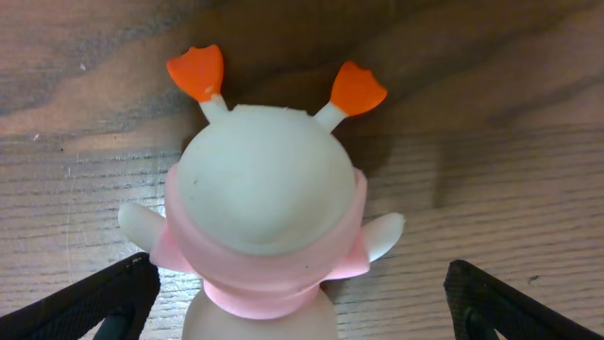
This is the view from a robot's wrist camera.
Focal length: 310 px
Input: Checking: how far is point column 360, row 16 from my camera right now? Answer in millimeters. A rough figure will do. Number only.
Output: 92
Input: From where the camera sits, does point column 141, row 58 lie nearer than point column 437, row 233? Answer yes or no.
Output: Yes
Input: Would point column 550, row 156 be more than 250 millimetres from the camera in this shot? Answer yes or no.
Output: No
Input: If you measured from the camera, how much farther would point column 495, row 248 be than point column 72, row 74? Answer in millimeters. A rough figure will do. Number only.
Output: 22
